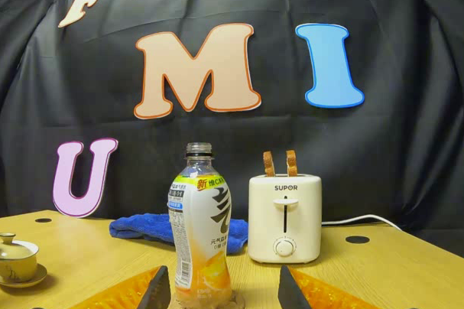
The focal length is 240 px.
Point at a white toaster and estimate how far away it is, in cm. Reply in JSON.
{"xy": [282, 196], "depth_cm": 36.7}
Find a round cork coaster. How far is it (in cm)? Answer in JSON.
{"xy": [232, 307], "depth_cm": 23.6}
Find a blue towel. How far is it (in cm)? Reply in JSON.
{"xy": [147, 226], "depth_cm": 47.9}
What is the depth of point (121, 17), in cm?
70.4
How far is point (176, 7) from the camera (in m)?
0.66
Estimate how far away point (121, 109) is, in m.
0.70
